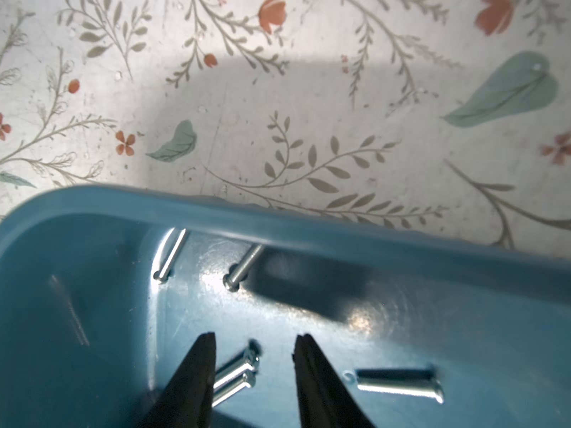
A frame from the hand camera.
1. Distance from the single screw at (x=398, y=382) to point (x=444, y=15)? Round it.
14 centimeters
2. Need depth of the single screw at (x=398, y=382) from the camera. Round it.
12 centimeters
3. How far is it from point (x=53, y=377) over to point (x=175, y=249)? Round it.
6 centimeters
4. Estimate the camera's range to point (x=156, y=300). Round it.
12 centimeters
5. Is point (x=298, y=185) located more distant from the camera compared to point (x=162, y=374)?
no
